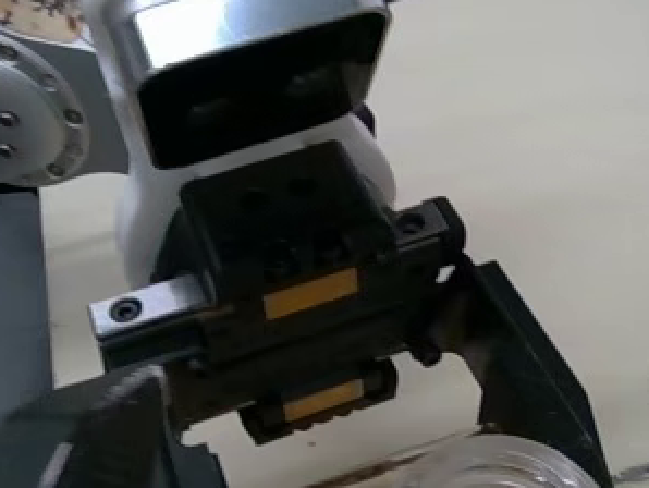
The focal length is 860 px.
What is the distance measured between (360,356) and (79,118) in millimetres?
110

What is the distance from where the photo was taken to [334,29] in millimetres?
124

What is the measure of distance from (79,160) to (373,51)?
14.1cm

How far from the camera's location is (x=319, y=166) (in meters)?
0.166

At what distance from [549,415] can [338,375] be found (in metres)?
0.048

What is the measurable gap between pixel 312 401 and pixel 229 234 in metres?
0.048

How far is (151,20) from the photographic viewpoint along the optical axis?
0.389 feet

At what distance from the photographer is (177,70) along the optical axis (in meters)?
0.119

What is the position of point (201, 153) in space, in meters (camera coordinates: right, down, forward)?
(-0.021, -0.016, 0.151)

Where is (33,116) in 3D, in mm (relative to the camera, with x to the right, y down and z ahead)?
(-78, -34, 233)

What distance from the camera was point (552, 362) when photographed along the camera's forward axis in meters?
0.167

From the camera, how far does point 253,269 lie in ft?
0.510

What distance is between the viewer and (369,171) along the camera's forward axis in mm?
179

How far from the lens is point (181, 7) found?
11.9 centimetres

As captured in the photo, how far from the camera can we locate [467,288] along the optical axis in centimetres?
18.0

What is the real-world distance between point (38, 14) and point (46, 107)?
0.024 metres

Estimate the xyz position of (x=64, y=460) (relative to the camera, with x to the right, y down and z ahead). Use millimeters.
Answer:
(-22, 18, 71)

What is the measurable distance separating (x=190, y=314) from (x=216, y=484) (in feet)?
0.100
